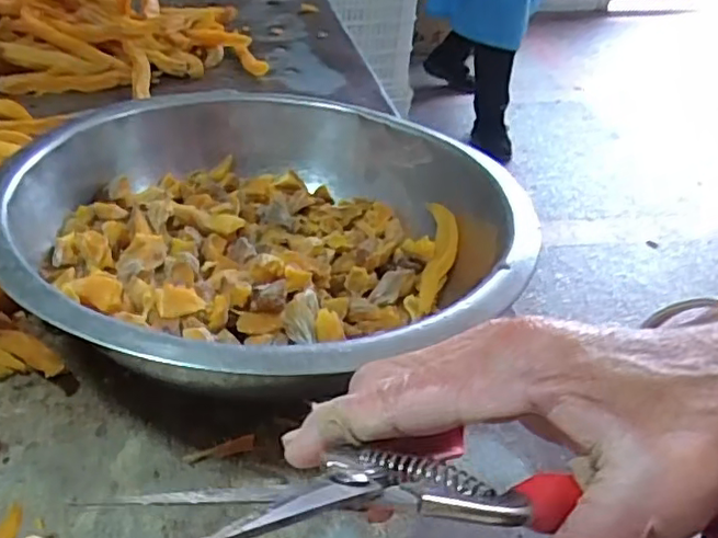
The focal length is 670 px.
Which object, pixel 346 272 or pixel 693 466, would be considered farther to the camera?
pixel 346 272

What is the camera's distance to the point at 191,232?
1.306 feet

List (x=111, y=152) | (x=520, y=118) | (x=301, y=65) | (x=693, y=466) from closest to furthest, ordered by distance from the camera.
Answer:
(x=693, y=466)
(x=111, y=152)
(x=301, y=65)
(x=520, y=118)

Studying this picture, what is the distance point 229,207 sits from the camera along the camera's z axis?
16.78 inches

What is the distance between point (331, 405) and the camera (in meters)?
0.206

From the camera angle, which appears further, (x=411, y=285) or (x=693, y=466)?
(x=411, y=285)

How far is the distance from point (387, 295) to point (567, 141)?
2.414m

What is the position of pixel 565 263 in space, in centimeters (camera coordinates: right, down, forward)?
(54.8, -1.1, 192.6)

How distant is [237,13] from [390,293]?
639 mm

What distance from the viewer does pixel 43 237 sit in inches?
14.84

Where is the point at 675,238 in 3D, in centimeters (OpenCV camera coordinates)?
(90.9, -8.4, 212.1)

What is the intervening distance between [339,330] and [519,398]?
168mm

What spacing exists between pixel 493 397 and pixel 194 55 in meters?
0.659

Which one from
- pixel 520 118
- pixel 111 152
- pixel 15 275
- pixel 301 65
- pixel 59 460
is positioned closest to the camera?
pixel 15 275

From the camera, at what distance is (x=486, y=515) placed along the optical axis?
16.1 cm

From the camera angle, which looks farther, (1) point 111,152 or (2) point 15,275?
(1) point 111,152

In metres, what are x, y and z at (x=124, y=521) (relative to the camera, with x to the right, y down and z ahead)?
(-0.107, 0.115, 0.290)

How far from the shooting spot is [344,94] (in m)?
0.714

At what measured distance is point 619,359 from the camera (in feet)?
0.635

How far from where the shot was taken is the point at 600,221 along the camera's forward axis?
2163 millimetres

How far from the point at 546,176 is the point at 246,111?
206.3 cm

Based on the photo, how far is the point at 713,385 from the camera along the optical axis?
7.74 inches

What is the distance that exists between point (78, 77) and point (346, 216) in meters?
0.376
